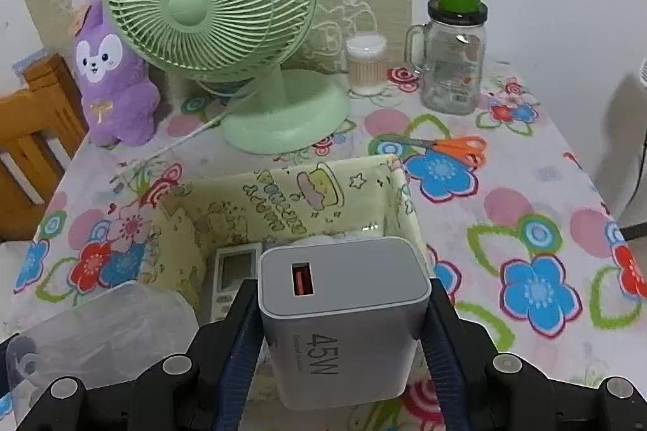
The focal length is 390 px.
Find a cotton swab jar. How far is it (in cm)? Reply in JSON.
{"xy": [367, 63], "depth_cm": 49.9}
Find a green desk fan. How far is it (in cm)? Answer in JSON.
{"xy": [211, 9], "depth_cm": 29.4}
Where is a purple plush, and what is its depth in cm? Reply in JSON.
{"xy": [113, 79], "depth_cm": 45.4}
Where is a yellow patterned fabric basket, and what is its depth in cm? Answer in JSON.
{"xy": [281, 194], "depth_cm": 31.7}
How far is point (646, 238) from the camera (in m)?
1.111
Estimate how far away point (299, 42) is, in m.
0.355
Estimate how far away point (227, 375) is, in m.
0.076
